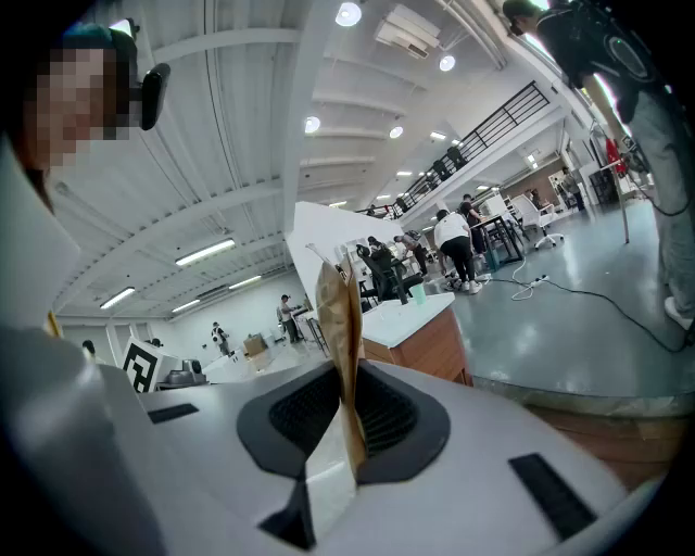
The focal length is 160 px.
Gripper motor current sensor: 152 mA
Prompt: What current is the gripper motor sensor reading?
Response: The gripper motor current sensor reads 152 mA.

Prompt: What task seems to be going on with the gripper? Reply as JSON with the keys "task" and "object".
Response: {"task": "holding an item in the gripper", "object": "crinkled brown and white item"}

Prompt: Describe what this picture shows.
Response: A fisheye view of a large, white-ceilinged indoor workspace with several people standing or working at tables, and a crinkled brown and white item held upright in front of the camera by dark gripper jaws.

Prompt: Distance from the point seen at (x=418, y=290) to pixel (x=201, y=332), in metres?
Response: Approx. 7.02 metres.

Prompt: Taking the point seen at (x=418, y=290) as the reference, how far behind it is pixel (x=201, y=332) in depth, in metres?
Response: Approx. 3.76 metres.

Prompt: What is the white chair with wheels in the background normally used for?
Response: It is normally used for sitting on, usually at a desk.

